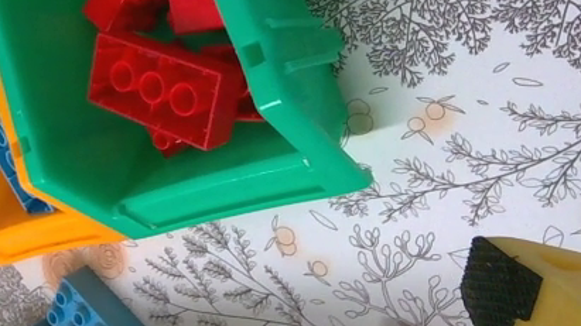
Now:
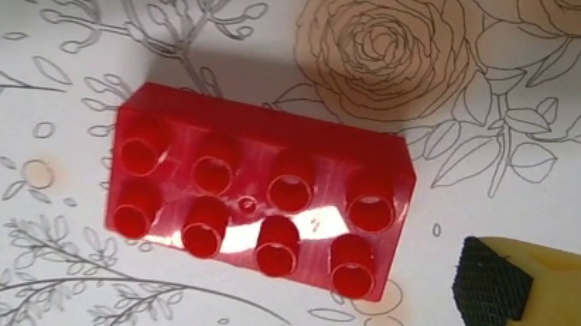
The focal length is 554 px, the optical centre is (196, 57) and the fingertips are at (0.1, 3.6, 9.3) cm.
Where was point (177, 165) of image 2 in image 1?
out of view
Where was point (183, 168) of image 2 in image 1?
out of view
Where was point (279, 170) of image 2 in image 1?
out of view
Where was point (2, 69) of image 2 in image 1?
[308, 319]
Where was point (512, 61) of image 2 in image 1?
out of view
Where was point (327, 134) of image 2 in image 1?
out of view
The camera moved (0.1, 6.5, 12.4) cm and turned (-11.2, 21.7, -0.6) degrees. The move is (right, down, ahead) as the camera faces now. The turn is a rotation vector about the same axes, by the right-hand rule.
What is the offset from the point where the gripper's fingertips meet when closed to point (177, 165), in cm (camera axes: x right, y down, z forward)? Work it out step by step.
In image 1: out of view, so can't triangulate
Estimated depth: about 12.0 cm
Right of the camera = (x - centre x) * depth / focal length = (177 - 196) * 12.0 / 554 = -0.4 cm
Down from the camera = (y - centre y) * depth / focal length = (165 - 57) * 12.0 / 554 = 2.3 cm
Offset = (right, down, depth) - fingertips = (-0.4, 2.3, 12.0) - (0.1, 3.6, 9.3) = (-0.5, -1.3, 2.7) cm
Would the fingertips close on that exact spot? no
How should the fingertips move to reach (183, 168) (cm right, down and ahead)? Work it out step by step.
In image 1: out of view, so can't triangulate
Estimated depth: about 12.0 cm
Right of the camera = (x - centre x) * depth / focal length = (183 - 196) * 12.0 / 554 = -0.3 cm
Down from the camera = (y - centre y) * depth / focal length = (168 - 57) * 12.0 / 554 = 2.4 cm
Offset = (right, down, depth) - fingertips = (-0.3, 2.4, 12.0) - (0.1, 3.6, 9.3) = (-0.4, -1.2, 2.7) cm
Would the fingertips close on that exact spot? no
